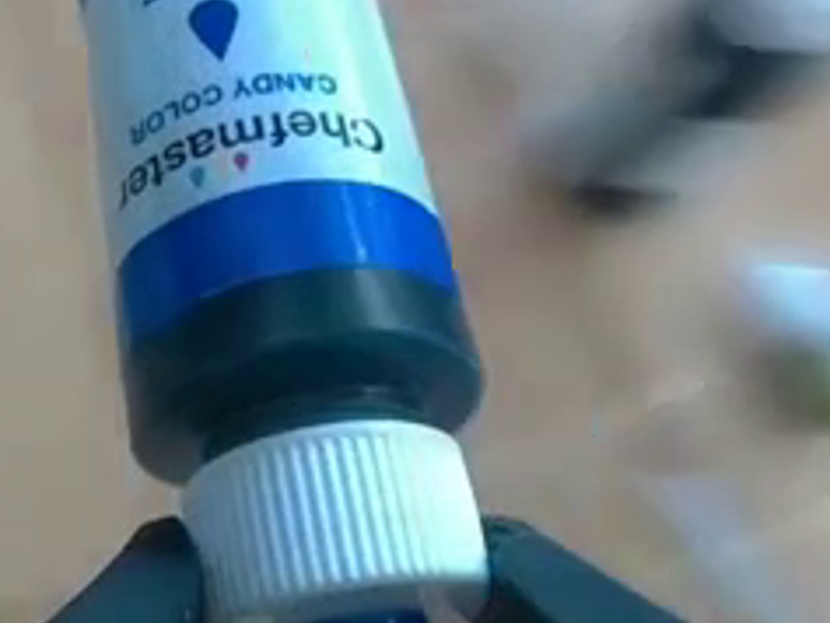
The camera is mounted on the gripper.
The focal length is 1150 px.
**Question:** Can I get the width of the white cap @ x=330, y=512 in inches?
**Answer:** 0.6in

**Question:** Give me a length estimate for the white cap @ x=330, y=512. Use inches.
**Answer:** 0.9in

**Question:** Range to the white cap @ x=330, y=512 in inches?
**Answer:** 3.7in

